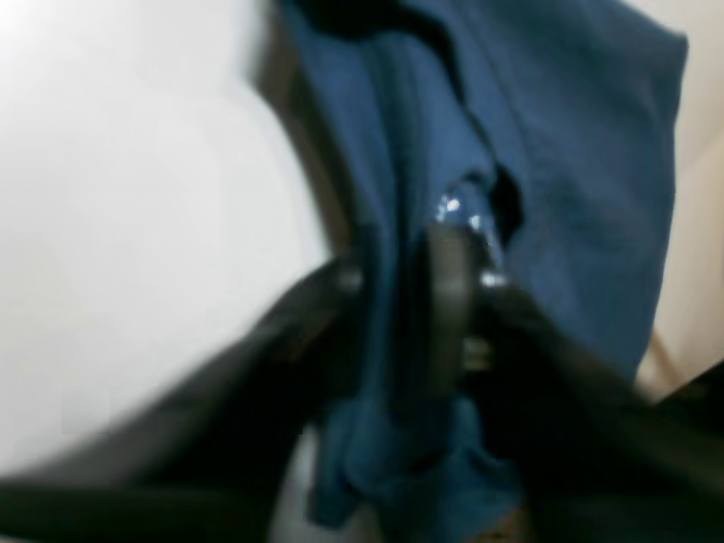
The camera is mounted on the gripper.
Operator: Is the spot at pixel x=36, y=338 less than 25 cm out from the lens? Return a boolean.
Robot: True
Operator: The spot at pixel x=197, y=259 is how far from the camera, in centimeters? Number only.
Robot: 12.1
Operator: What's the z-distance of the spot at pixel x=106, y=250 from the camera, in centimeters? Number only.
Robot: 11.1
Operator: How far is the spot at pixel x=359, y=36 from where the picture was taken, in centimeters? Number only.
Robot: 11.1
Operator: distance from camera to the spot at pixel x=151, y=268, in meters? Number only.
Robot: 0.116
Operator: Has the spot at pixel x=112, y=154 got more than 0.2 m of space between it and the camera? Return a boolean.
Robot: False
